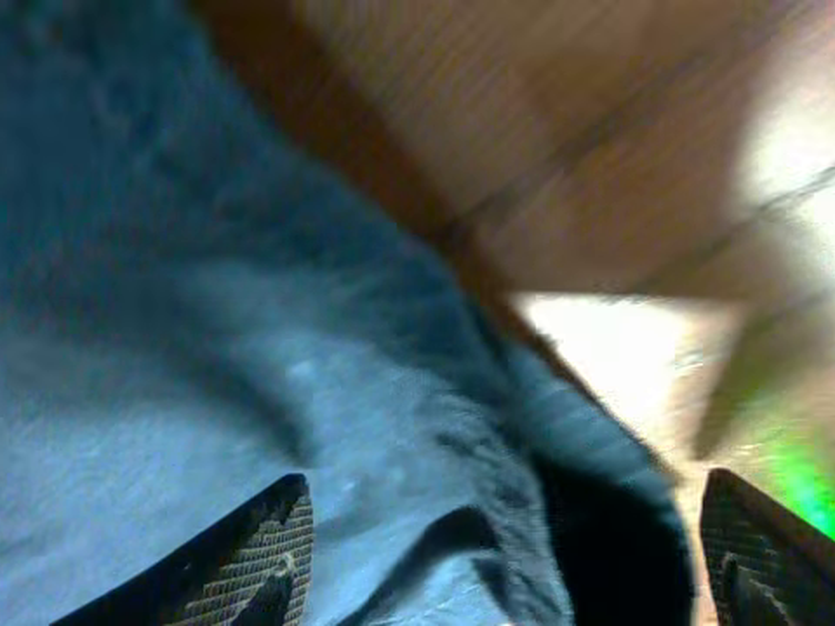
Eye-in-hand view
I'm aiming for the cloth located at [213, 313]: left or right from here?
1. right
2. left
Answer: 2.
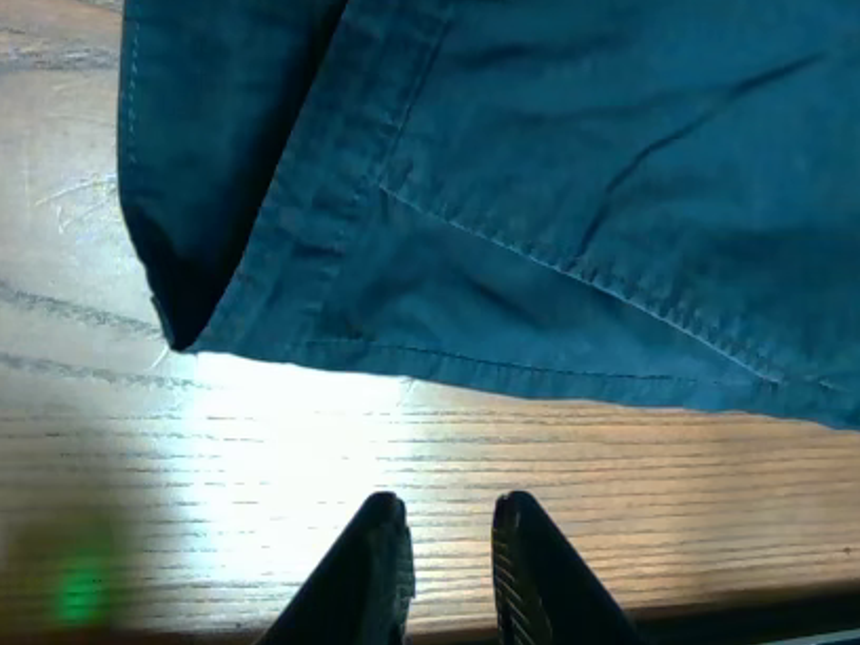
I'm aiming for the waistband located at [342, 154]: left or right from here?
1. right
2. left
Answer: 2.
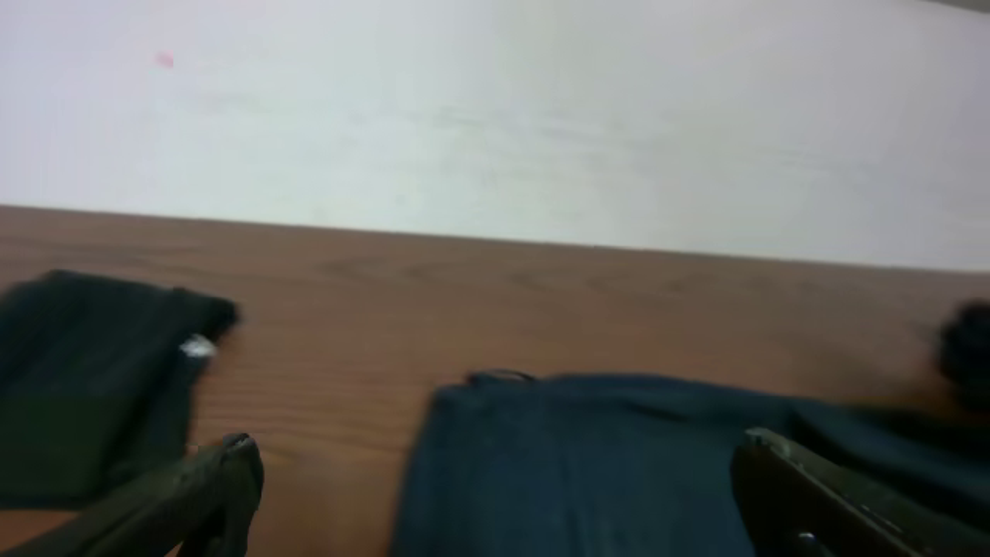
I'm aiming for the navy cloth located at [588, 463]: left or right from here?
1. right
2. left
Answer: 1.
